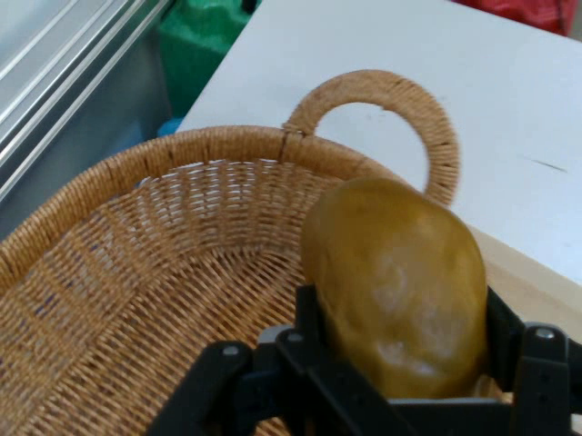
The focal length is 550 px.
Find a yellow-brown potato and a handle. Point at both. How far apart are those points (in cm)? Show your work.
Yellow-brown potato: at (393, 263), depth ≈ 15.5 cm
Handle: at (386, 90), depth ≈ 29.6 cm
Difference in the image plane ≈ 8.5 cm
Depth difference = 29.6 - 15.5 = 14.1 cm
Total distance = sqrt(difference in the image plane^2 + depth difference^2) = sqrt(8.5^2 + 14.1^2) = 16.5 cm
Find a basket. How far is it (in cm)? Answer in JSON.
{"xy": [162, 254], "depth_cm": 35.5}
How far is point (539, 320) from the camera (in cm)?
36.5
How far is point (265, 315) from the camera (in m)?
0.34
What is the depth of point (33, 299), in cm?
30.8
